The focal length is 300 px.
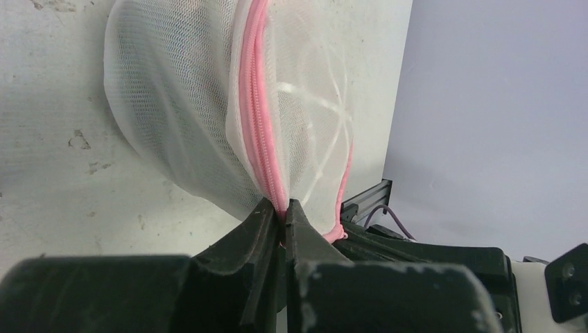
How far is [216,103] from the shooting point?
0.144m

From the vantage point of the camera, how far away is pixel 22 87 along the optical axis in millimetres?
163

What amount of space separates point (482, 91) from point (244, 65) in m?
0.663

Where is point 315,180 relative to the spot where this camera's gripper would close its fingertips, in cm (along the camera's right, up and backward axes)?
(1.9, 1.1, -2.9)

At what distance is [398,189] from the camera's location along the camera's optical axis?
759mm

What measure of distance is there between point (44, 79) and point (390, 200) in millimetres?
739

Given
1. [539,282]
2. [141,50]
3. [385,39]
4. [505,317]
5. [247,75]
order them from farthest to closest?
1. [385,39]
2. [539,282]
3. [505,317]
4. [141,50]
5. [247,75]

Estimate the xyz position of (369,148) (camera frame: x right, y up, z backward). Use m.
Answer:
(0.157, 0.044, -0.613)

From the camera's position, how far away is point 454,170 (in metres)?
0.678

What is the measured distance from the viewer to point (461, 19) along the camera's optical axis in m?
0.625

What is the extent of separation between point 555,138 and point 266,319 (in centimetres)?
70.6

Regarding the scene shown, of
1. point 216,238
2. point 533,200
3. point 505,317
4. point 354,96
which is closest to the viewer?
point 505,317

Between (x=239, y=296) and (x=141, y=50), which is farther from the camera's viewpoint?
(x=141, y=50)

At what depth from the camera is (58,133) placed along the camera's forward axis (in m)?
0.181

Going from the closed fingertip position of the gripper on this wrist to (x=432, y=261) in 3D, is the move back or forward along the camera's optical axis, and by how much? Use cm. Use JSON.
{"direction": "forward", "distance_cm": 6.1}

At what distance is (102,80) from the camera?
0.635 feet

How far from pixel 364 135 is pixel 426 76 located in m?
0.246

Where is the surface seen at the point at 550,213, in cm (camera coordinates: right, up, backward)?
(51.2, -8.5, -58.8)

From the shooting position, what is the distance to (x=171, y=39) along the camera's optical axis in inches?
5.58

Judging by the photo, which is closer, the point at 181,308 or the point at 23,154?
the point at 181,308

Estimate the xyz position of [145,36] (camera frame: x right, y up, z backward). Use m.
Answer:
(-0.074, 0.068, -0.151)

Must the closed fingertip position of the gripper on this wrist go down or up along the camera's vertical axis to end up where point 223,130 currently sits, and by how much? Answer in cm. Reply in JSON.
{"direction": "up", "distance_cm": 3.6}

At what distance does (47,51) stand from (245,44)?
5.00 inches

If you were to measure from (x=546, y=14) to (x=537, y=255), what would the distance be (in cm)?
46.9

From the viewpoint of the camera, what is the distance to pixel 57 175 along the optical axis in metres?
0.186

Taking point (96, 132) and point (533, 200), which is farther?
point (533, 200)

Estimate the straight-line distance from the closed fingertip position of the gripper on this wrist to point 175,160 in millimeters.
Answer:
78
